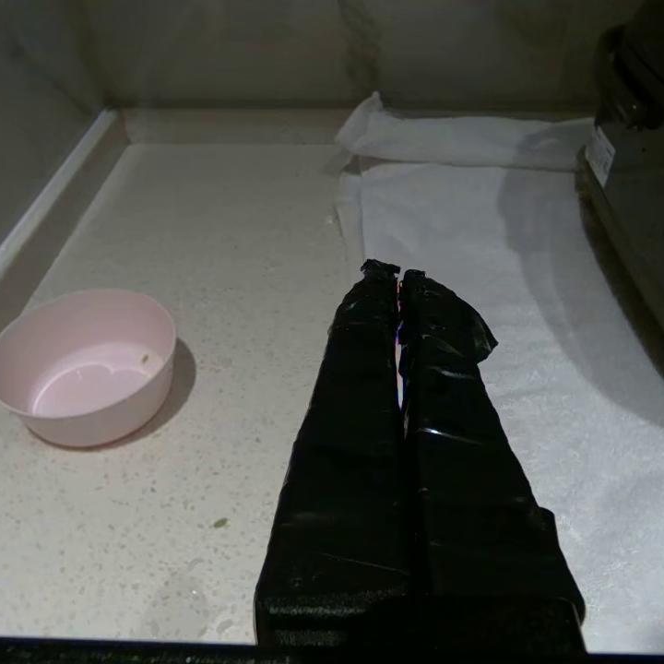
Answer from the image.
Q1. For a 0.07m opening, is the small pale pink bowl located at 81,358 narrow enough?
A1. No

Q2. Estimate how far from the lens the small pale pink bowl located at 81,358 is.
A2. 0.425m

